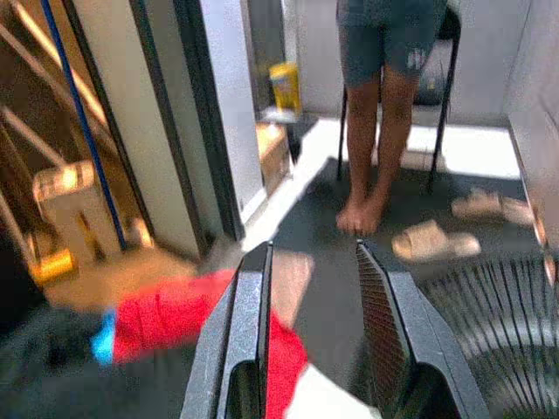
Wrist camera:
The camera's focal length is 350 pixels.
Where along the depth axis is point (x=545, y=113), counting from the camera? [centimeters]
approximately 120.2 centimetres
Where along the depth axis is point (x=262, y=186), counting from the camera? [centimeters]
approximately 135.5 centimetres
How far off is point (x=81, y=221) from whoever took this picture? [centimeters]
approximately 115.8 centimetres
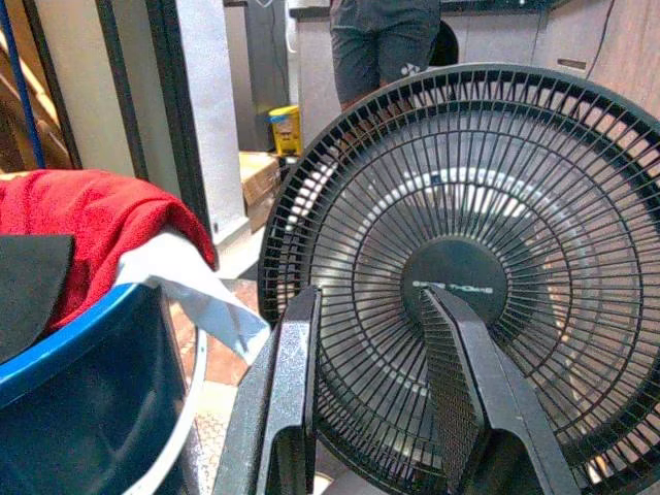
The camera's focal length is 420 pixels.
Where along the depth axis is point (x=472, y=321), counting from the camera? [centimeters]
approximately 8.9 centimetres
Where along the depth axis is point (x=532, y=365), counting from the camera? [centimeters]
approximately 30.5 centimetres
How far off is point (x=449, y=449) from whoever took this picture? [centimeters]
approximately 8.3 centimetres
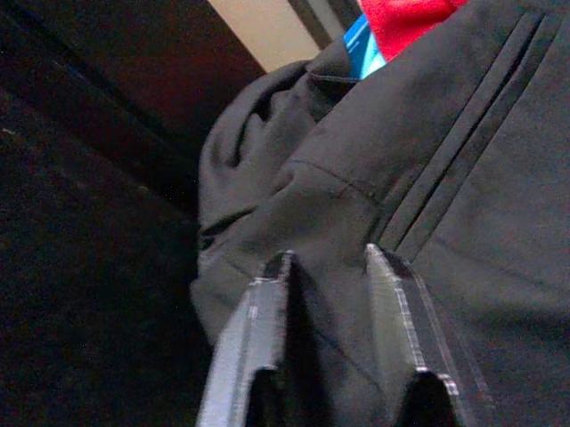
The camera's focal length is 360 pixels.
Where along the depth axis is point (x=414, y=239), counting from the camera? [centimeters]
approximately 10.7 centimetres
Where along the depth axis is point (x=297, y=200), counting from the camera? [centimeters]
approximately 11.3 centimetres
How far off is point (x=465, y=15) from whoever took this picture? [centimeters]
approximately 13.1 centimetres
